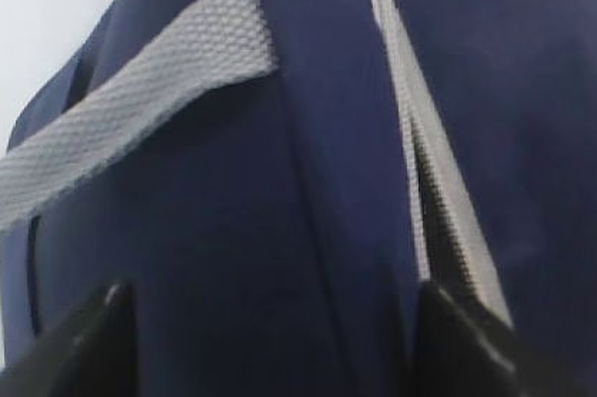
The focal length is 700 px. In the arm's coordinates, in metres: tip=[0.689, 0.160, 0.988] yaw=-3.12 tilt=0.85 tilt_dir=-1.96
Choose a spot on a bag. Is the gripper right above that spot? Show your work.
Bag: at (259, 160)
Spot straight below the gripper: (277, 330)
Offset right in the image ≈ -0.008 m
Offset up in the image ≈ 0.026 m
Image right, in the arm's axes = (cos(yaw), sin(yaw)) = (cos(-3.12), sin(-3.12)) = (-1.000, -0.022)
Image up, in the arm's axes = (-sin(yaw), cos(yaw)) = (0.022, -1.000)
Move = offset right * image right + offset up * image up = -0.008 * (-1.000, -0.022) + 0.026 * (0.022, -1.000) = (0.009, -0.026) m
Target = tip + move = (0.689, 0.160) + (0.009, -0.026) = (0.698, 0.134) m
Distance to move = sqrt(0.009^2 + (-0.026)^2) = 0.028 m
Lined up (within 0.02 m)? 0.028 >= 0.02, so no
